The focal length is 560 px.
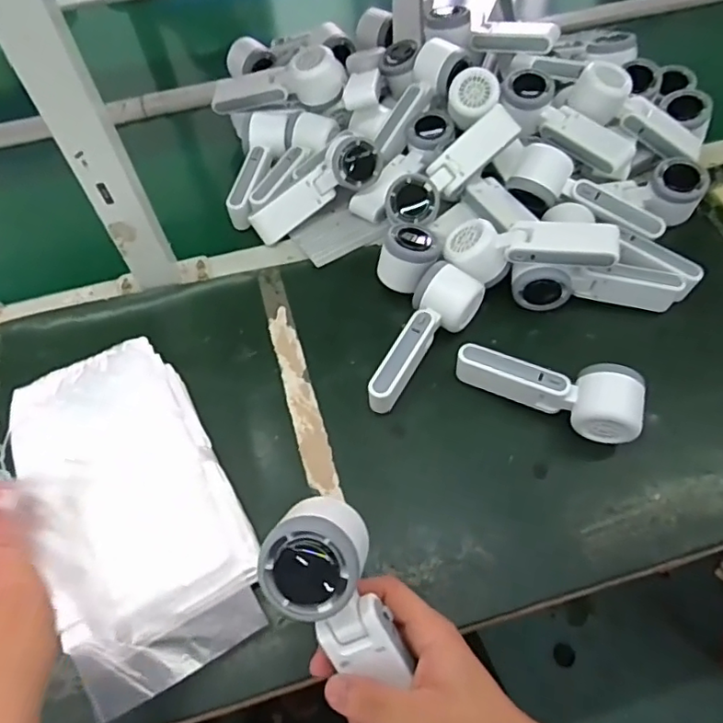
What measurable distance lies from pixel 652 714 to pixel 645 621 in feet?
0.487

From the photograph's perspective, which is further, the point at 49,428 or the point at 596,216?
the point at 596,216

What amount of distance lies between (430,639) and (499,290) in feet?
1.242

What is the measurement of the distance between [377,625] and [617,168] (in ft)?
1.782

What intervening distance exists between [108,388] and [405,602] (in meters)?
0.335

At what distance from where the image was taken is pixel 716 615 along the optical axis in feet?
3.432

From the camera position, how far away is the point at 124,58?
3.377ft

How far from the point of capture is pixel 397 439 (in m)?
0.522

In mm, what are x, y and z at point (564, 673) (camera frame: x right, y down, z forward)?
(382, 588, 1062)

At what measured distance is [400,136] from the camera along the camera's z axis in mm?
692

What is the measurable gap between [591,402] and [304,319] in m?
0.292

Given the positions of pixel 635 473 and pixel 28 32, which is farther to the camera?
pixel 635 473

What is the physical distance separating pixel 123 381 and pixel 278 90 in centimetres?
41.3

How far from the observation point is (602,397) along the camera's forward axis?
19.51 inches

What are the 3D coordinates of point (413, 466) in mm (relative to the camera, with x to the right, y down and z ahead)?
(47, 95, 508)

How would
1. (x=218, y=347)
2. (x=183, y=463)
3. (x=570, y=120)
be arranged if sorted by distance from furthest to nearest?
(x=570, y=120), (x=218, y=347), (x=183, y=463)

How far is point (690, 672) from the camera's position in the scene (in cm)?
99.7

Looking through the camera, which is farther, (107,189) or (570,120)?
(570,120)

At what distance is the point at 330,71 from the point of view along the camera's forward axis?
26.57 inches

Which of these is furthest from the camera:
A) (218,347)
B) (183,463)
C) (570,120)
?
(570,120)

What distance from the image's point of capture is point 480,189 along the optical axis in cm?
62.1

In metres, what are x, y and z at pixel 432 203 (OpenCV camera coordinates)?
(0.077, -0.169, 0.605)

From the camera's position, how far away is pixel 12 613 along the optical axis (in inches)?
11.74
